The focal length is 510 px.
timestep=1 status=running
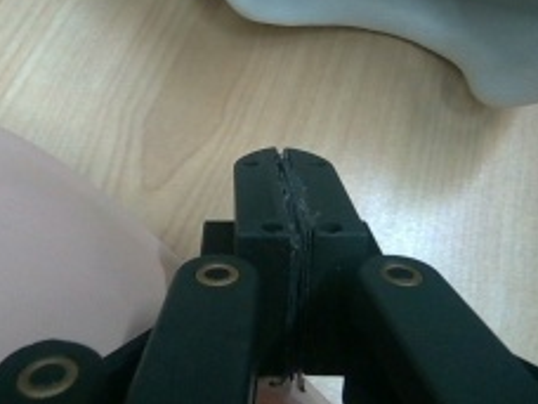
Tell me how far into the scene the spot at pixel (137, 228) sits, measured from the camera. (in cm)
~13.7 centimetres
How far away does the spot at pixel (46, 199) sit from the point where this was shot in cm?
~13.7 centimetres
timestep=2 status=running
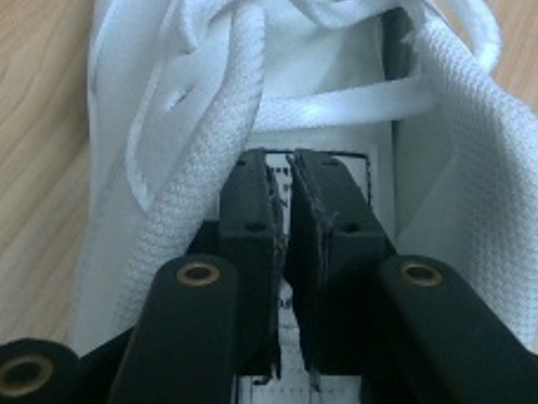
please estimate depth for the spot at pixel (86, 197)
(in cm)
~16.6 centimetres
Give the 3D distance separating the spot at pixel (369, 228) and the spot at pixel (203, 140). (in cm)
~3.2 centimetres
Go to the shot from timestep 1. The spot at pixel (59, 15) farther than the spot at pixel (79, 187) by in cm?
~2.9 centimetres
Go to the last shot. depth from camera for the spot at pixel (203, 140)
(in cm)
~9.1 centimetres
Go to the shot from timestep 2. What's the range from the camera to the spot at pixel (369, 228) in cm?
~8.2 centimetres
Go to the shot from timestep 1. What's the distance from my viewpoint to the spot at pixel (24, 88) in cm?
~15.6 centimetres
